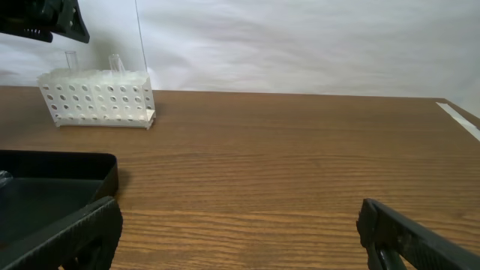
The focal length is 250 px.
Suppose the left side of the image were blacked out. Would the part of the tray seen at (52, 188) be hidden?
yes

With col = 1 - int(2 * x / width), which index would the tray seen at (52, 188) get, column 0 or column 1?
column 1

